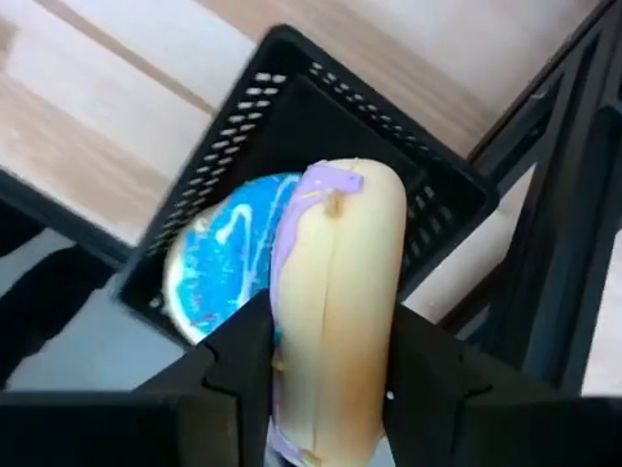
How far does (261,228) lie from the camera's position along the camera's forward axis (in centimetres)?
17.3

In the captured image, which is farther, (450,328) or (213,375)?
(450,328)

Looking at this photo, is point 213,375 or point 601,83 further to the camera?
point 601,83

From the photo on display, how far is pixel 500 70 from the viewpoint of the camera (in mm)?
203

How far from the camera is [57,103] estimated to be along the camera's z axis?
0.218 m

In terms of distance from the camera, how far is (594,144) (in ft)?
0.475

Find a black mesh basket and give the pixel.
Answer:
(257, 118)

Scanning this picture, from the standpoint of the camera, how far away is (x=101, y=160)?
230 millimetres

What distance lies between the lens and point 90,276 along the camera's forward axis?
264 mm

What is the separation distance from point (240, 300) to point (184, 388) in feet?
0.390

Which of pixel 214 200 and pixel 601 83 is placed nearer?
pixel 601 83

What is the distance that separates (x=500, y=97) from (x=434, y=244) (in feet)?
0.271

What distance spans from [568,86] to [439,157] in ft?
0.190

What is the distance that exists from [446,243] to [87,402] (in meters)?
0.163

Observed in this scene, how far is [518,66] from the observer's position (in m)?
0.202

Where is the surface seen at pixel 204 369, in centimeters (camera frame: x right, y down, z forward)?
(-1.7, 2.1, 6.5)

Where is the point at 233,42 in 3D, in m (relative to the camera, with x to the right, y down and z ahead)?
(-0.038, -0.093, 0.202)

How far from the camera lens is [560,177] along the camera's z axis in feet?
0.469
